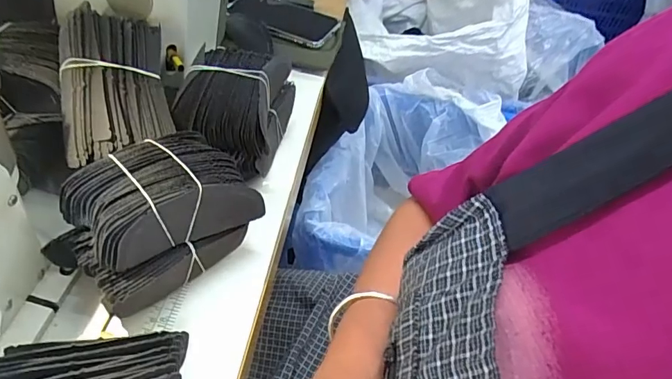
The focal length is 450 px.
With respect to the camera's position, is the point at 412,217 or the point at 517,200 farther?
the point at 412,217

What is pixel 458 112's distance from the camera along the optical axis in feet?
3.012

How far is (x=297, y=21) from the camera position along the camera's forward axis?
25.81 inches

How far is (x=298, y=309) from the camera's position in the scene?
1.835 feet

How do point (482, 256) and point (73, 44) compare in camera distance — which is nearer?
point (482, 256)

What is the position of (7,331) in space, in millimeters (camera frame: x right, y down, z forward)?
(-239, 103, 302)

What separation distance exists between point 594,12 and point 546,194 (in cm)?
234.8

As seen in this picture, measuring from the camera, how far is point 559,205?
0.220 meters

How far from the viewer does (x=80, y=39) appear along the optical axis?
354 millimetres

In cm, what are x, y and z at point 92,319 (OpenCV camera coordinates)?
(-19.2, 10.3, 33.5)

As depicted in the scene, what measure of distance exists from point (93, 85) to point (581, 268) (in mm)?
356

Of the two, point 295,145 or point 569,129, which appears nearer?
point 569,129

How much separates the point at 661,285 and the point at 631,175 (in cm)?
5.1

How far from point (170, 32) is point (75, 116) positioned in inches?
5.82

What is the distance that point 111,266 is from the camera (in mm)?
294

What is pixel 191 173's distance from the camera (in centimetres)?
31.9

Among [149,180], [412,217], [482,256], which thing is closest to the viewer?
[482,256]

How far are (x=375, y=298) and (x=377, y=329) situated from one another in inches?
1.14

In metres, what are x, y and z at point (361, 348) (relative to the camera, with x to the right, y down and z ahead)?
(0.015, 0.100, 0.287)

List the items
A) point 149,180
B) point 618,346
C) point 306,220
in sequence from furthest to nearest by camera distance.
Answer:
point 306,220 > point 149,180 > point 618,346

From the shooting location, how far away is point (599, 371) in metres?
0.175

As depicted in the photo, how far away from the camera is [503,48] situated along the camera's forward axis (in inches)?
34.71

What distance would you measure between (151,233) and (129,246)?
0.017 metres
